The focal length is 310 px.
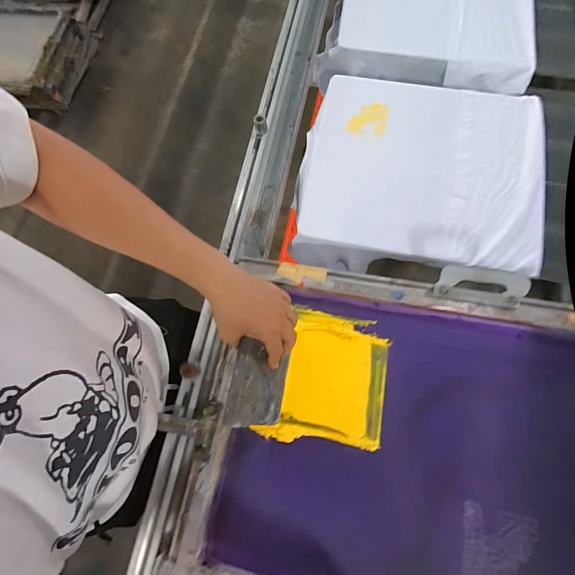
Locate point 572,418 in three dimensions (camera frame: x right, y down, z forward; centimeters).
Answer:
(38.0, 17.5, 41.3)

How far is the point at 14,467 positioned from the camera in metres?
0.230

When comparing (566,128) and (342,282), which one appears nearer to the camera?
(342,282)

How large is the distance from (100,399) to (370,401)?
0.361 meters

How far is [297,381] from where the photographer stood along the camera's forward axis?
0.506 m

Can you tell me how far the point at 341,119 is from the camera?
67.0 cm

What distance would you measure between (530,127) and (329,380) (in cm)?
66.7

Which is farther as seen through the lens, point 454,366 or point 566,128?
point 566,128

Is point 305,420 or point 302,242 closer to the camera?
point 305,420

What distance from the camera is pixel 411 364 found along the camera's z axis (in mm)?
487

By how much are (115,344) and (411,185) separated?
23.17 inches

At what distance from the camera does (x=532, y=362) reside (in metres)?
0.451

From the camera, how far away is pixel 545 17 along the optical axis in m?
0.726

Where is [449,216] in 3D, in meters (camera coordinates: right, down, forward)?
(0.312, -0.137, 0.595)

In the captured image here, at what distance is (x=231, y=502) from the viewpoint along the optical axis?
47.4cm

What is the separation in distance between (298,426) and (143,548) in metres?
0.278

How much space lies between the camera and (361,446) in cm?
45.9

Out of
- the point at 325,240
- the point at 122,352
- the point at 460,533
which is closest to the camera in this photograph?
the point at 122,352

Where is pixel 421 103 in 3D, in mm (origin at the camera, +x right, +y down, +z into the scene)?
(288, -397, 667)

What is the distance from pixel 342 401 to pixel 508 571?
0.283 metres

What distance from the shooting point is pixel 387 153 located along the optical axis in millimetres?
652

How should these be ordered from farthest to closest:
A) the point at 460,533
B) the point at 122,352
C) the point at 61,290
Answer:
the point at 460,533 → the point at 122,352 → the point at 61,290

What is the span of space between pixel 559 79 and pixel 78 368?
110.1cm
